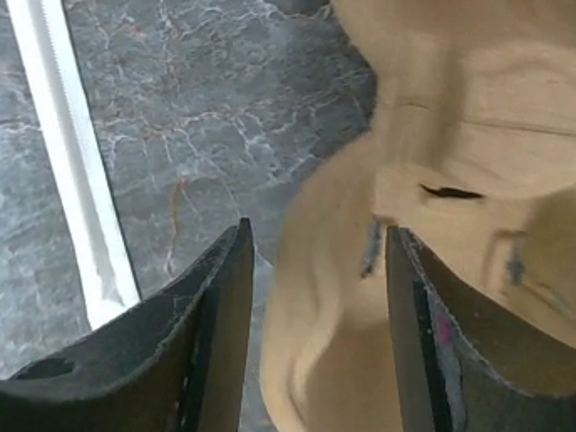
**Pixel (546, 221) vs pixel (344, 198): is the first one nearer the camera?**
No.

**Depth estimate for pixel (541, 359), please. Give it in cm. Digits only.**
7.5

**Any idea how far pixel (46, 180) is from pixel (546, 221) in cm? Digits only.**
14.4

